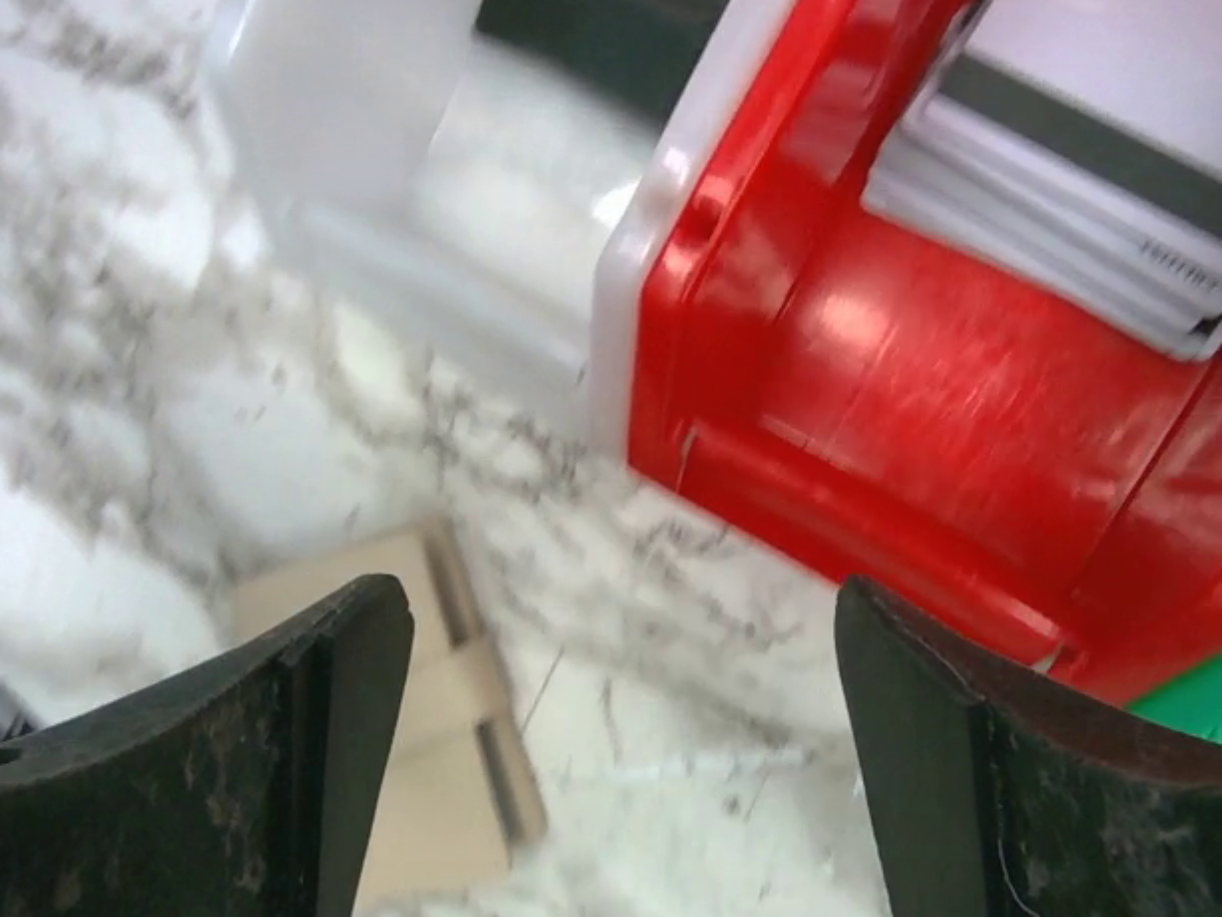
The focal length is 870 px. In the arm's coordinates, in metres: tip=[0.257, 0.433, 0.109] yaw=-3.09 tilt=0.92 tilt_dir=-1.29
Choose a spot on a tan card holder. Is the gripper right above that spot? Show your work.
Tan card holder: pixel (459, 816)
Going straight down, the gripper lands at: (730, 554)
Error right in the image ≈ -0.077 m
Error up in the image ≈ -0.075 m
Image right, in the arm's axes = (cos(yaw), sin(yaw)) = (cos(-3.09), sin(-3.09)) = (-0.999, -0.052)
Image up, in the arm's axes = (-sin(yaw), cos(yaw)) = (0.052, -0.999)
Move = error right · image right + error up · image up = -0.077 · (-0.999, -0.052) + (-0.075) · (0.052, -0.999) = (0.073, 0.079) m
New position = tip + move = (0.257, 0.433) + (0.073, 0.079) = (0.330, 0.512) m
Length of the move = √(0.073² + 0.079²) = 0.108 m
Lined up (within 0.02 m)? 0.108 ≥ 0.02, so no
